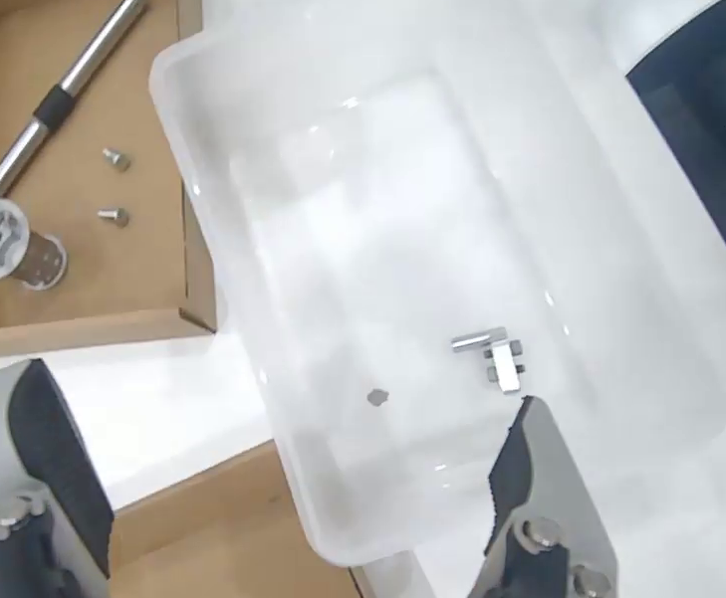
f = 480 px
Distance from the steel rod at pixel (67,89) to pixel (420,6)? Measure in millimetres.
267 millimeters
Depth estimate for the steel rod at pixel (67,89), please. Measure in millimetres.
362 millimeters
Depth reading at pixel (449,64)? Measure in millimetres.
382 millimeters
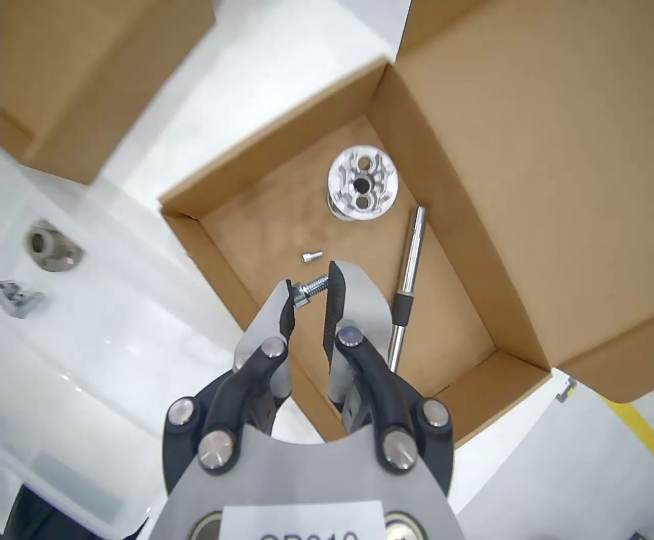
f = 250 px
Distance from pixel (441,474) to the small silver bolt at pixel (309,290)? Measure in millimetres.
86 millimeters
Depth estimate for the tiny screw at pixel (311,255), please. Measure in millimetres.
254 millimeters
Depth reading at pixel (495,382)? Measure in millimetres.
255 millimeters
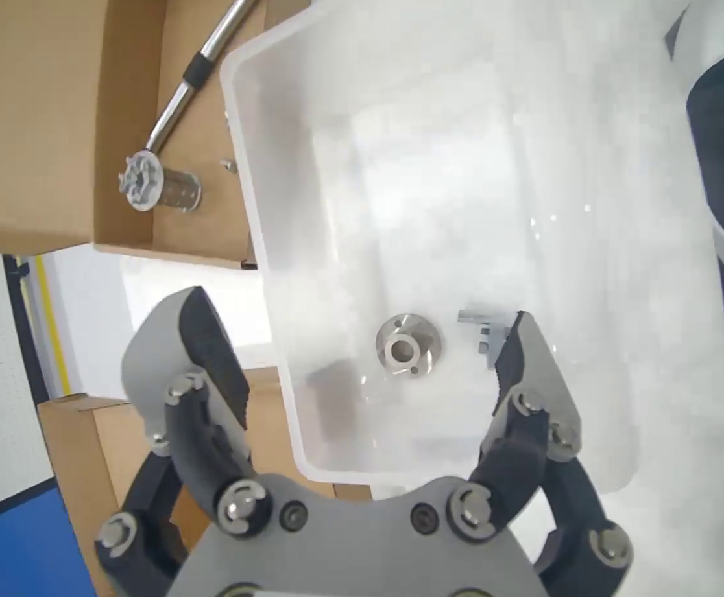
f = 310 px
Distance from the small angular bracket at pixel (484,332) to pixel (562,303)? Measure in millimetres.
59 millimeters
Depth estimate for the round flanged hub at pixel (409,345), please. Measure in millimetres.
260 millimeters
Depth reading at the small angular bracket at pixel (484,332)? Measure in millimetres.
244 millimeters
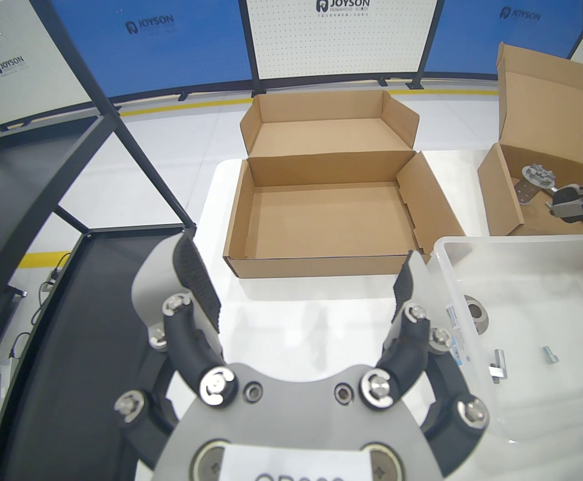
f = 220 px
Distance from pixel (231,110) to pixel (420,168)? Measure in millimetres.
1446 millimeters
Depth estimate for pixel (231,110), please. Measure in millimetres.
1437 millimeters
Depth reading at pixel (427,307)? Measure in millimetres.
86 millimeters
